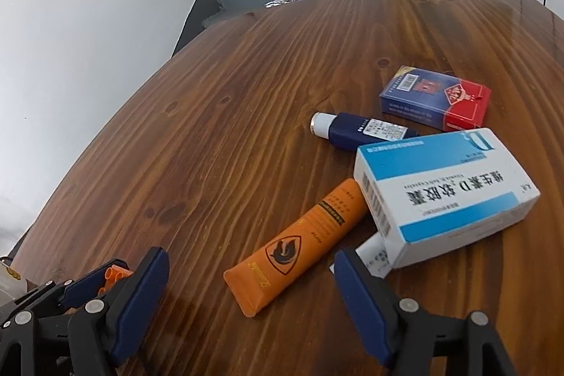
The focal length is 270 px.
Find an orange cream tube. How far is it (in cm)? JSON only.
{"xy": [259, 277], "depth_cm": 15.1}
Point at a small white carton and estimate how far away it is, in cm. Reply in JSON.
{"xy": [436, 193], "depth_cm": 10.7}
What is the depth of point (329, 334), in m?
0.124
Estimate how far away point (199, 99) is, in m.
0.377
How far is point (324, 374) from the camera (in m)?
0.110
